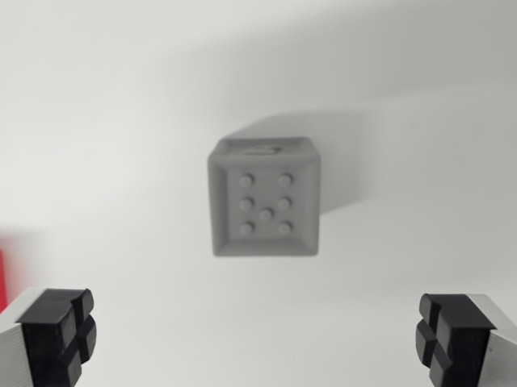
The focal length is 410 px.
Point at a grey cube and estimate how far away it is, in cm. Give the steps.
Position in the image: (262, 179)
Endpoints: (210, 197), (319, 196)
Size in pixels = √((319 − 210)² + (197 − 196)²) = 109 px
Real size ≈ 5.4 cm
Distance = focal length × real size ÷ size in pixels = 410 × 5.4 ÷ 109 = 20.3 cm
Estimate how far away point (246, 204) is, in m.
0.21
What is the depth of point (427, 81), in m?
0.24
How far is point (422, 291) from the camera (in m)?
0.28
